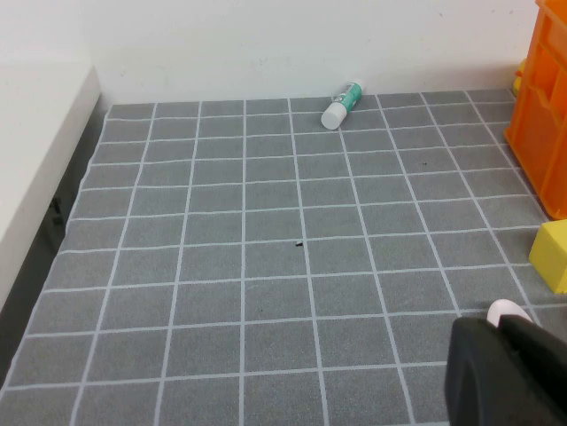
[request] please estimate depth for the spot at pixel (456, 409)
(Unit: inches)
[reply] 4.2
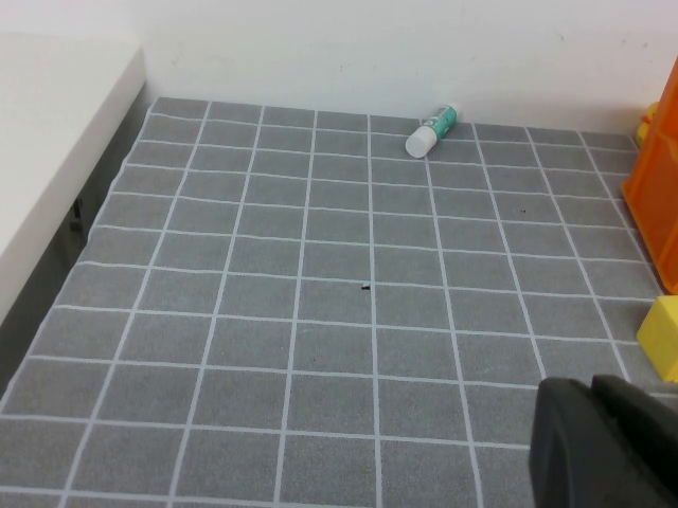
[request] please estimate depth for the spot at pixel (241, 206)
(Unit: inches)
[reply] 17.6
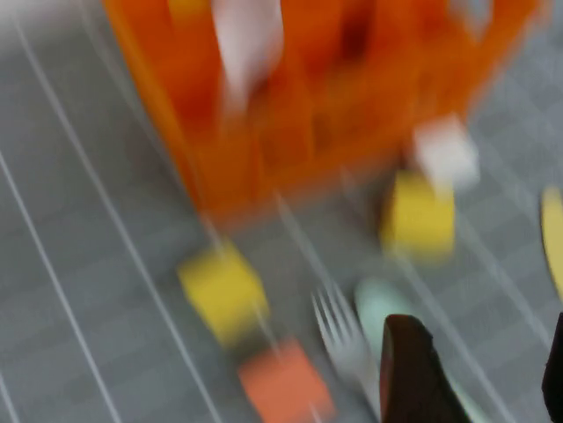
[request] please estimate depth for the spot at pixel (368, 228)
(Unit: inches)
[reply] 15.2
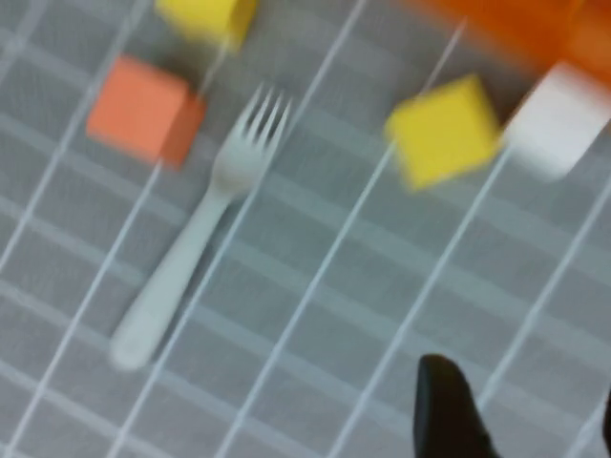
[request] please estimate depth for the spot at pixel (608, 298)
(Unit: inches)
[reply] 11.5
